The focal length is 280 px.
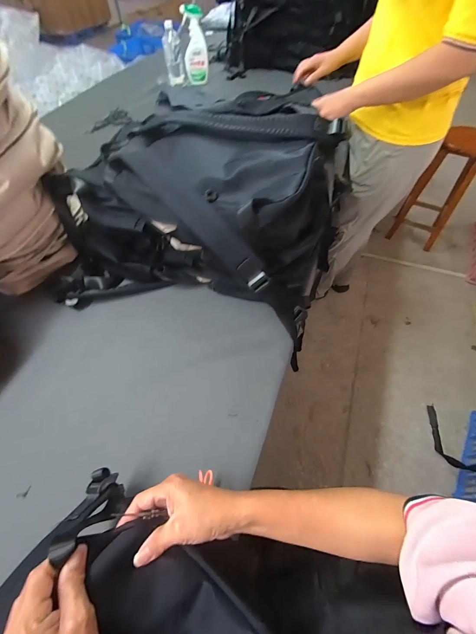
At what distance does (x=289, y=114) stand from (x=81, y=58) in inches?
69.82

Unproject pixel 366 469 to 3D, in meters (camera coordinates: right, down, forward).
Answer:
(0.533, 0.636, 1.148)

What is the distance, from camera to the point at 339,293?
1.809m

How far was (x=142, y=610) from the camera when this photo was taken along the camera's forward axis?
0.267 meters

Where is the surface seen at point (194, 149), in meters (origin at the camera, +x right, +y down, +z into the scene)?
(-0.074, -0.288, 0.475)

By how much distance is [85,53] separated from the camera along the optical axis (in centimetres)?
155.5

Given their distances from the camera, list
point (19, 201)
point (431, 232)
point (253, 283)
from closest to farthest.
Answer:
1. point (253, 283)
2. point (19, 201)
3. point (431, 232)

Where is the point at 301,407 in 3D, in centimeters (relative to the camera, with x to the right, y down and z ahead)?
(30.2, 42.9, 130.5)

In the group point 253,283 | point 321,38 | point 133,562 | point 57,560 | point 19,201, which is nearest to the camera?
point 57,560

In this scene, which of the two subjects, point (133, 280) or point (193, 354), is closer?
point (193, 354)

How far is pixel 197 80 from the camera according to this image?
4.687 feet

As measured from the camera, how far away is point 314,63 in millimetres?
1029

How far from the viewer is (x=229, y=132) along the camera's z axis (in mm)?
500

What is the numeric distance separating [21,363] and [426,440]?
4.893ft

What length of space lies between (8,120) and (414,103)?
3.246 feet

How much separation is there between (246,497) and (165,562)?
10.2 centimetres

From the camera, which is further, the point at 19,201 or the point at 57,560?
the point at 19,201

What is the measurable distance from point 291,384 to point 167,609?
1.137m

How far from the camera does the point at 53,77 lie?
139.9 centimetres

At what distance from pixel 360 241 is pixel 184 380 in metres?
1.117

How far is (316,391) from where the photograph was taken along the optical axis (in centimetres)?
134.8

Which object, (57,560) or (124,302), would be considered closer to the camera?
(57,560)

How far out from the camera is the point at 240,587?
37.0 centimetres
